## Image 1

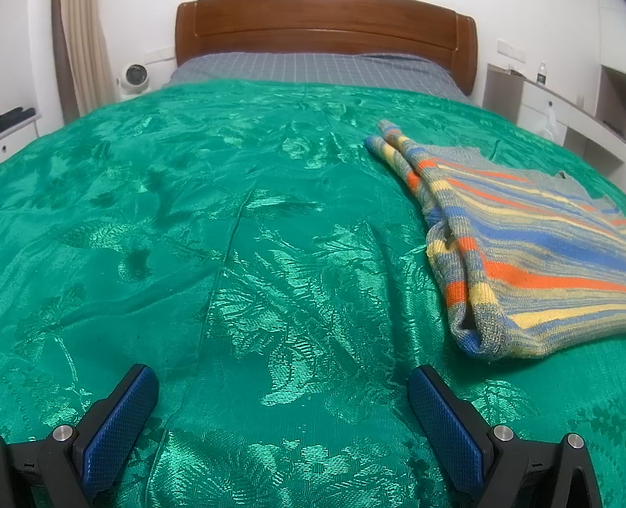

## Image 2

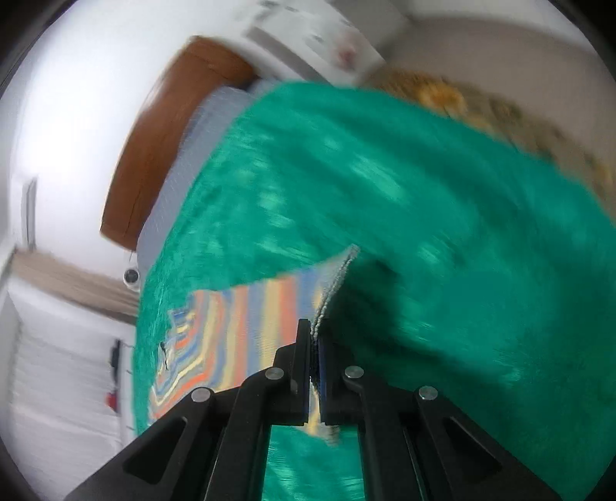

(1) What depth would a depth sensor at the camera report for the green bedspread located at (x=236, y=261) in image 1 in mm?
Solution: 133 mm
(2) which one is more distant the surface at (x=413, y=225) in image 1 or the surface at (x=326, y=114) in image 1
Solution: the surface at (x=326, y=114) in image 1
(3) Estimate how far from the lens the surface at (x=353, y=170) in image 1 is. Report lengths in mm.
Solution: 220 mm
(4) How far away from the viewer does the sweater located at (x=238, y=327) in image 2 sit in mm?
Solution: 224 mm
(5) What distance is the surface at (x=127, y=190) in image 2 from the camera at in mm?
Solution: 1413 mm
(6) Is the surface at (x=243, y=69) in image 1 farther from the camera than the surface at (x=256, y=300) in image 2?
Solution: yes
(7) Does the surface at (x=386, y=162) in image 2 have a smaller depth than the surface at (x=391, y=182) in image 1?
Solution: yes
